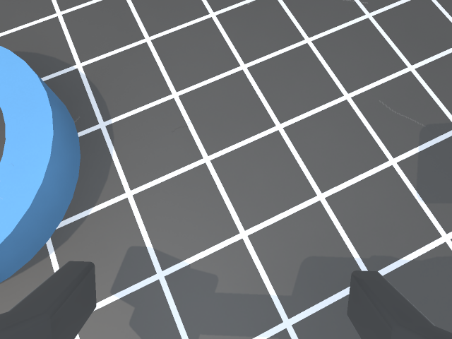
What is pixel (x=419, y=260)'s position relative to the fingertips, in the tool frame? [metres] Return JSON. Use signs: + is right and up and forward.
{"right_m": 0.080, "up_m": 0.001, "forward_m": 0.020}

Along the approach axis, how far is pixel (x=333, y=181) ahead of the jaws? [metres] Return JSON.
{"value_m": 0.037}

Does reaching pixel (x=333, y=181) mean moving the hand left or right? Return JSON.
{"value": "right"}

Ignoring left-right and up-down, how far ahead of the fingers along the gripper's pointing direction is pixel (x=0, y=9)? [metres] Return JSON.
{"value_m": 0.087}

